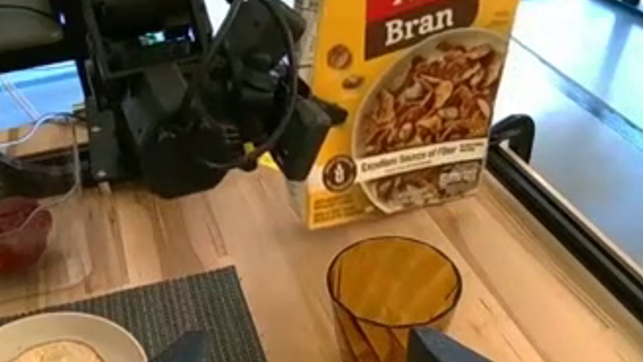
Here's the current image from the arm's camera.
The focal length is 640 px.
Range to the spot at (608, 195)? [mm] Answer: Approximately 2272 mm
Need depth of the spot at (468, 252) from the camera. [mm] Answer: Approximately 632 mm
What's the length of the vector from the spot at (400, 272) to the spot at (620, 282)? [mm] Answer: Approximately 227 mm
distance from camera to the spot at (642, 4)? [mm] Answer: Approximately 3642 mm
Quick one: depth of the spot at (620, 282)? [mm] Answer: Approximately 580 mm
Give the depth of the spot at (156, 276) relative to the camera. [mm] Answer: Approximately 606 mm
